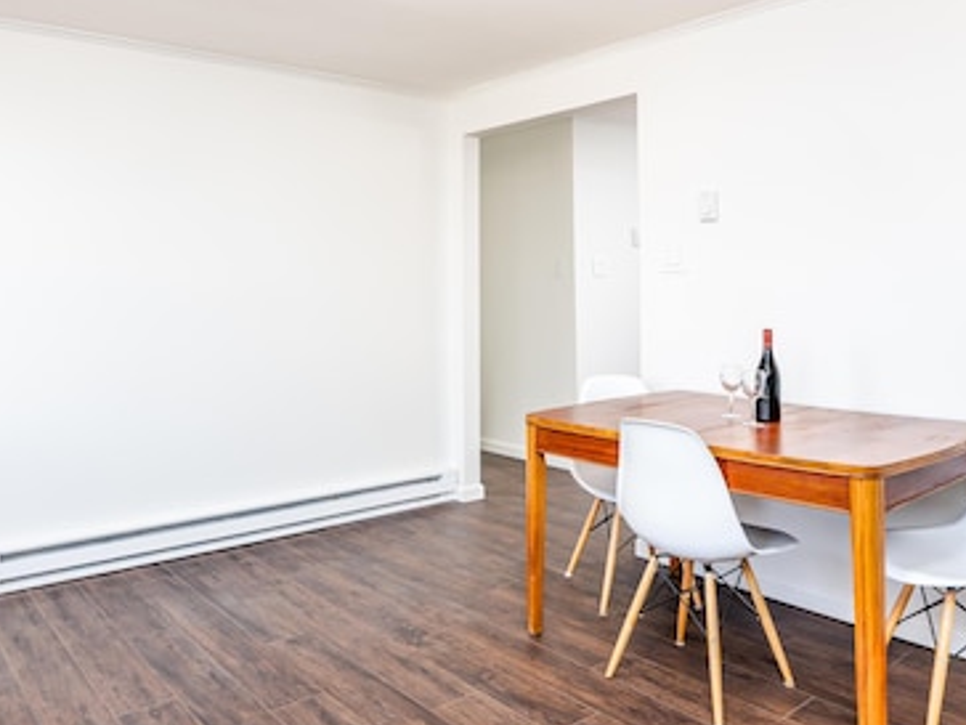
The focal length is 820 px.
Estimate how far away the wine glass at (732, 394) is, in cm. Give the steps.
Edge pixels: (730, 363), (732, 419)
Real size ≈ 18.5 cm
Size in the image = √((732 - 730)² + (419 - 363)²) = 56 px
Depth = focal length · real size / size in the image = 820 · 18.5 / 56 = 270.9 cm
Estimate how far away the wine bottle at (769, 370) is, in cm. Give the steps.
Edge pixels: (767, 328), (767, 425)
Real size ≈ 31.6 cm
Size in the image = 425 - 328 = 97 px
Depth = focal length · real size / size in the image = 820 · 31.6 / 97 = 267.1 cm
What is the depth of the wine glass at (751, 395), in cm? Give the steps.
Edge pixels: (754, 369), (753, 422)
Real size ≈ 20.6 cm
Size in the image = √((754 - 753)² + (422 - 369)²) = 53 px
Depth = focal length · real size / size in the image = 820 · 20.6 / 53 = 318.7 cm
